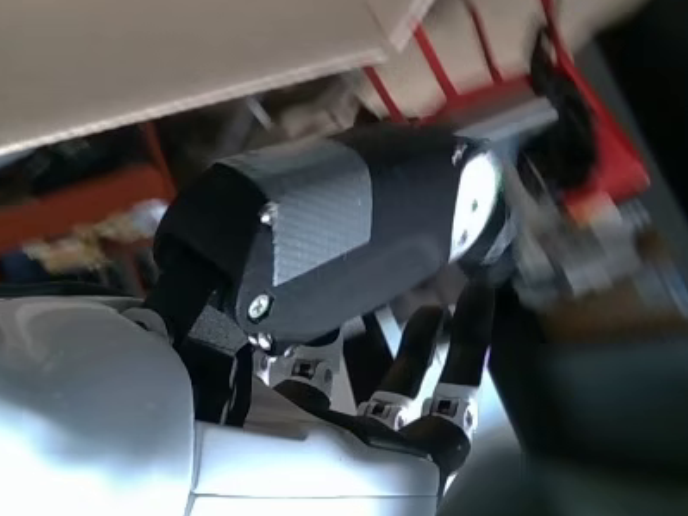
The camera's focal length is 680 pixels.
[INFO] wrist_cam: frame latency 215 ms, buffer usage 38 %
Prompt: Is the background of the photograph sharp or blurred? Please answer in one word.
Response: Blurred

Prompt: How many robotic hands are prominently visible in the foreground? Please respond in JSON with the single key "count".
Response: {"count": 1}

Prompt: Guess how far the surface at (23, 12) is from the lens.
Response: about 11.9 inches

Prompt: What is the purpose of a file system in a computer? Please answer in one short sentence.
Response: A file system organises how data is stored and retrieved on a storage device.

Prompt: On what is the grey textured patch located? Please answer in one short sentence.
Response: The grey textured patch is on a black segment of the robotic hand.

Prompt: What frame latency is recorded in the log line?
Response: 215 ms

